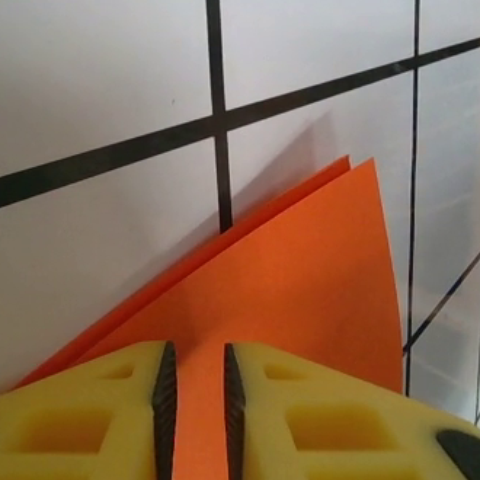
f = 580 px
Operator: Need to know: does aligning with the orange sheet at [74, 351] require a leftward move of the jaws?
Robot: Yes
